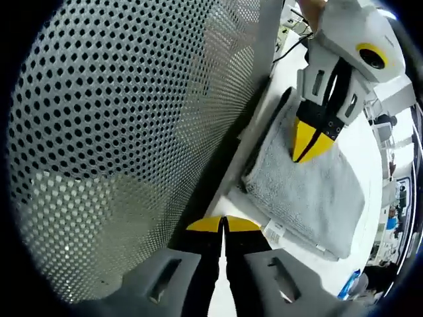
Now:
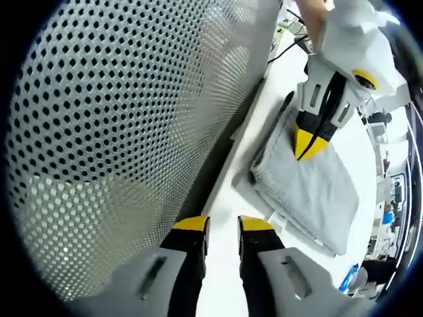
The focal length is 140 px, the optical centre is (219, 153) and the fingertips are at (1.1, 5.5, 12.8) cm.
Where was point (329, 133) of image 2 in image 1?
[335, 130]
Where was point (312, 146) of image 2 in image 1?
[314, 145]
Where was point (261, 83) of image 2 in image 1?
[267, 82]
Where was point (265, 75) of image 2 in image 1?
[271, 75]
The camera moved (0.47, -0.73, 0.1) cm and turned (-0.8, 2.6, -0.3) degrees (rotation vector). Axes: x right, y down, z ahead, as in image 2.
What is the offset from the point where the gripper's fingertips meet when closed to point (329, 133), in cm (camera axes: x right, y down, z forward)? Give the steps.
In image 1: (335, 130)
Lens distortion: too large to triangulate
Depth by eye ≈ 12.3 cm
Right of the camera ≈ 12.7 cm
Down from the camera ≈ -2.4 cm
From the fingertips = (right, down, depth) - fingertips = (12.7, -2.4, 12.3) - (1.1, 5.5, 12.8) = (11.6, -7.9, -0.5) cm
Between the fingers? no
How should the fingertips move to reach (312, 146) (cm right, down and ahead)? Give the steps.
In image 1: (314, 145)
Lens distortion: too large to triangulate
Depth by eye ≈ 13.9 cm
Right of the camera ≈ 11.0 cm
Down from the camera ≈ -0.8 cm
From the fingertips = (right, down, depth) - fingertips = (11.0, -0.8, 13.9) - (1.1, 5.5, 12.8) = (9.9, -6.3, 1.1) cm
Between the fingers? no
